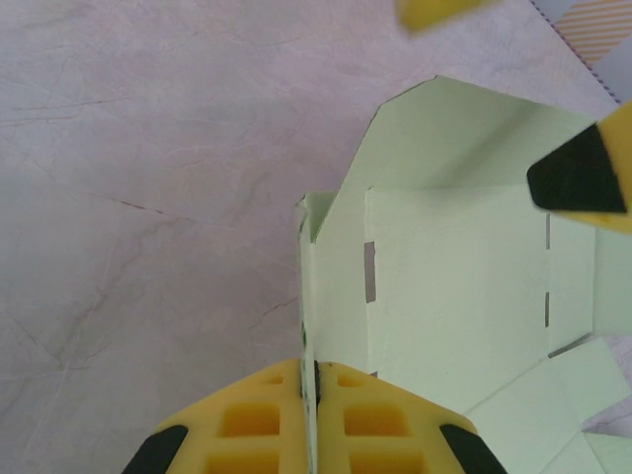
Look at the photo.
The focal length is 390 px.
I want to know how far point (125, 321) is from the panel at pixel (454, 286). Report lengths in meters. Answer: About 0.133 meters apart.
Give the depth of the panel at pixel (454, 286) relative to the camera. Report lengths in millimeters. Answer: Close to 166 millimeters.
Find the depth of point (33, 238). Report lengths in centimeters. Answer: Around 14.4 centimeters.
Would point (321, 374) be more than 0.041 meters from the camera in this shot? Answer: yes
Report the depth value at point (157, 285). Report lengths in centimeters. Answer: Looks like 15.5 centimeters.
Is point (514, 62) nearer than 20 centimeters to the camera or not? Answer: no
